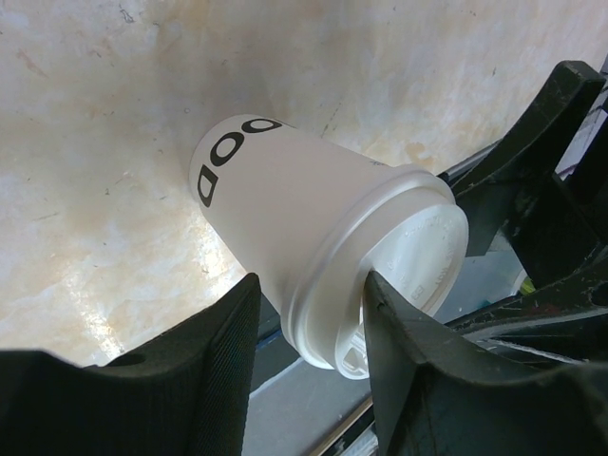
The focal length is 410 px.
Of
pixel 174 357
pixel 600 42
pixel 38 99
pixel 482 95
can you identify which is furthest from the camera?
pixel 600 42

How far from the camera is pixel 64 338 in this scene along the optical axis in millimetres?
215

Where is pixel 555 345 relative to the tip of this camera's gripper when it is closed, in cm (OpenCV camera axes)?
(9.7, 2.7, 1.1)

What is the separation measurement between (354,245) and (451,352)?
0.060 m

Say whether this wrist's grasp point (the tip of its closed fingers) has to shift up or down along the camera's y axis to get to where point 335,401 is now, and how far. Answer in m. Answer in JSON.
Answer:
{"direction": "down", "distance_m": 0.192}

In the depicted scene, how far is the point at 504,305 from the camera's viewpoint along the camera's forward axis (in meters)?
0.152

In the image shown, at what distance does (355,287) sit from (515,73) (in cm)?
35.0

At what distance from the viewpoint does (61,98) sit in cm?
15.9

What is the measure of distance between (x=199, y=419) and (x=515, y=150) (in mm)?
175

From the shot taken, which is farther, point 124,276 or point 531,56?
point 531,56

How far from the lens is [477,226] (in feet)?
0.683

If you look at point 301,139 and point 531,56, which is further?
point 531,56

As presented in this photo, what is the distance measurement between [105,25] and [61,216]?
0.271 ft

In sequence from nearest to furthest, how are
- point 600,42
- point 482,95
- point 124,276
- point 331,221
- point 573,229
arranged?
point 331,221, point 573,229, point 124,276, point 482,95, point 600,42

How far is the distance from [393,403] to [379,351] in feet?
0.060

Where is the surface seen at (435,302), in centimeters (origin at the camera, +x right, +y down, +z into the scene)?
(5.8, 3.3, 17.8)

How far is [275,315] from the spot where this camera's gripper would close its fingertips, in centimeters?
18.6

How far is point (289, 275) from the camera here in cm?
14.2

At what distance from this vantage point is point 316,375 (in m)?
0.427

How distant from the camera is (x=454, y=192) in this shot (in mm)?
199

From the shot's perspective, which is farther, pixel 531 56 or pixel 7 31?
pixel 531 56

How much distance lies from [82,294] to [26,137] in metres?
0.086

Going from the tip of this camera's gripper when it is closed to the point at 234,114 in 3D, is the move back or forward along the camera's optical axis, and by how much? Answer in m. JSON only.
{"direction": "forward", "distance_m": 0.063}

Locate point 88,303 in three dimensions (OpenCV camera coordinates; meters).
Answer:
(-0.112, 0.039, 0.214)

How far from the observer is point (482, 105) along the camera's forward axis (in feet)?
1.224

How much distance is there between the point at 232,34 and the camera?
189mm

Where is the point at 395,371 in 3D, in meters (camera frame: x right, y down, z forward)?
(0.019, 0.030, 0.086)
